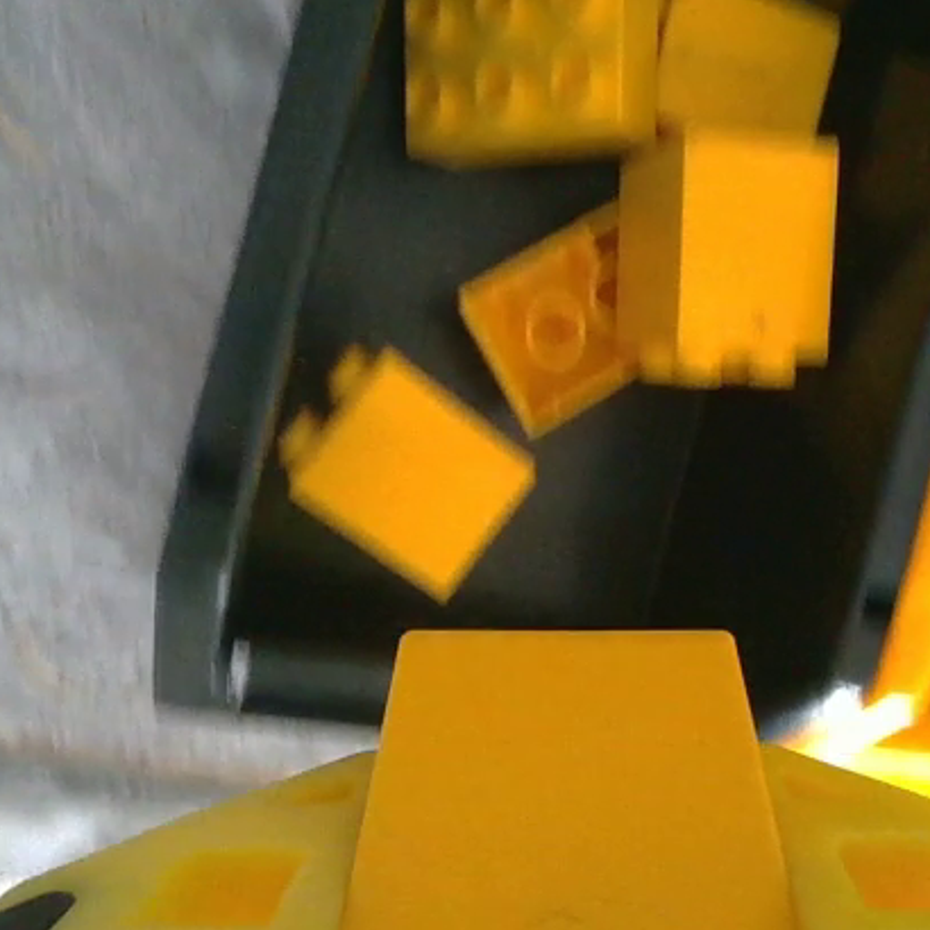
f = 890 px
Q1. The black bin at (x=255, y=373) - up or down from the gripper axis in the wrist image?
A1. To face the black bin at (x=255, y=373) head-on, the arm should shift in its camera frame up.

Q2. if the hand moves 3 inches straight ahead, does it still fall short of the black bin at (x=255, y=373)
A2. No

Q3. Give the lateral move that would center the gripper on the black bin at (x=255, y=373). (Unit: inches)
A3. The arm's lateral step to align the jaws with the black bin at (x=255, y=373) is 1.7 inches to the left.

